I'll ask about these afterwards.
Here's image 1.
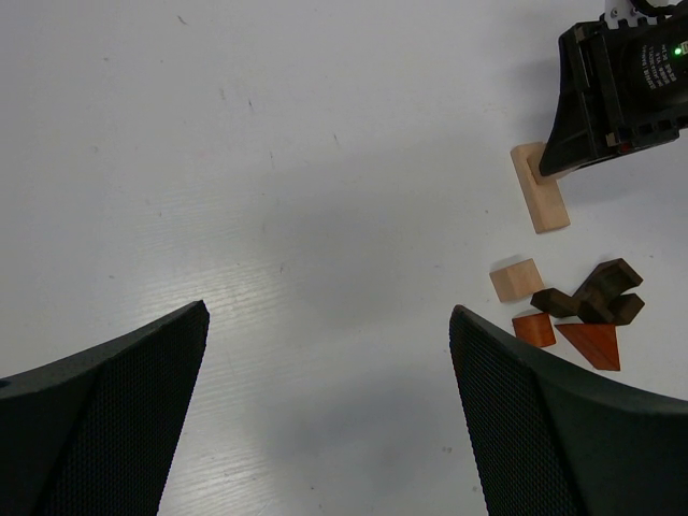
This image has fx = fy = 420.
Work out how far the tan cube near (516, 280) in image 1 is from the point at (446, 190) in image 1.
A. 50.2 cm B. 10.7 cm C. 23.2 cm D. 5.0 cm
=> B.
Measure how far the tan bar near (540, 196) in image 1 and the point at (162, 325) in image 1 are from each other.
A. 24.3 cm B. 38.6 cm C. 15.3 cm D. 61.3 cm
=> B.
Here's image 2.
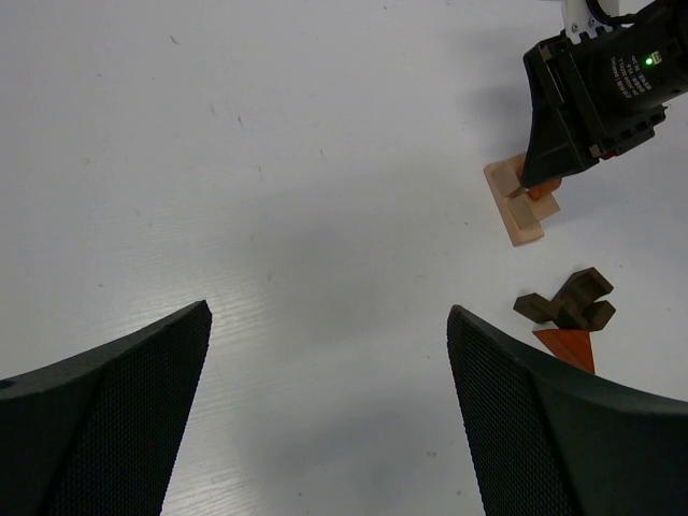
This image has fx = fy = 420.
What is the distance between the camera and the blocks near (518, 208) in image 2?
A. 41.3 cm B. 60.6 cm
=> A.
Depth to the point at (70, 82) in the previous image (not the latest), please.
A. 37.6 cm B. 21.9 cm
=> A.
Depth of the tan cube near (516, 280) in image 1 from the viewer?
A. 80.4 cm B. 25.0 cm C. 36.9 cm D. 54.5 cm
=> C.
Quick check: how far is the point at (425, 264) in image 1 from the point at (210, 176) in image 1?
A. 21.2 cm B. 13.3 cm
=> A.
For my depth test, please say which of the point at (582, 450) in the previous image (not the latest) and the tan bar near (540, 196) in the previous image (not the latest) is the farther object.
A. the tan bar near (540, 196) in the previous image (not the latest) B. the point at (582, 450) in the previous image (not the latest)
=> A.
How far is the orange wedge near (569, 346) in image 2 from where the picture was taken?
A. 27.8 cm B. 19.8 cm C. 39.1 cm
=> C.
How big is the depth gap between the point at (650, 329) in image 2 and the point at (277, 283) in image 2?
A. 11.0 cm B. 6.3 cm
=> B.
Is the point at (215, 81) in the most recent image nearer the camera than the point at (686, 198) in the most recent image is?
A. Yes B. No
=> A.
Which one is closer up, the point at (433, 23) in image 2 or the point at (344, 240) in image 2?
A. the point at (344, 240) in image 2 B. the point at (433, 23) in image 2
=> A.
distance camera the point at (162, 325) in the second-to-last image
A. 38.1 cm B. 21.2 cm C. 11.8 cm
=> C.
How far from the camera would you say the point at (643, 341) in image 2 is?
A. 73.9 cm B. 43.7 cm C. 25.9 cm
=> B.
